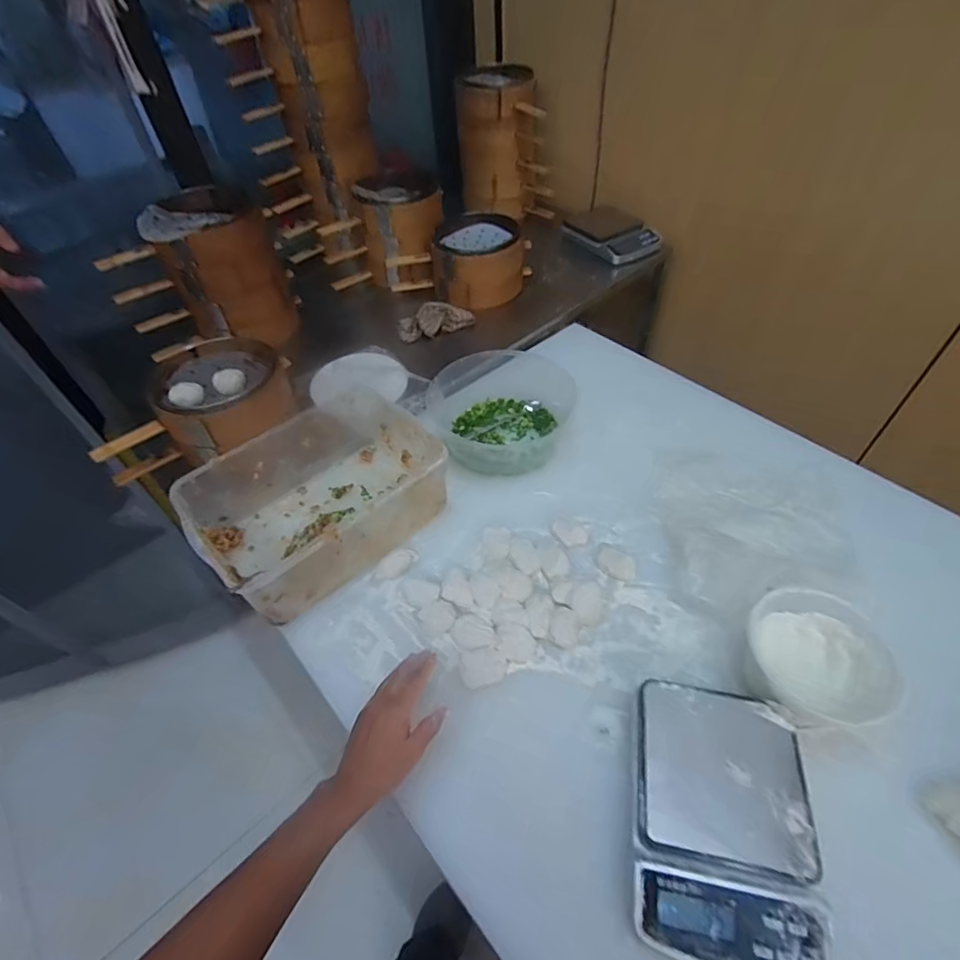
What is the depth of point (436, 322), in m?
1.044
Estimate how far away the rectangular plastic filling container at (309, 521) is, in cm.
70.1
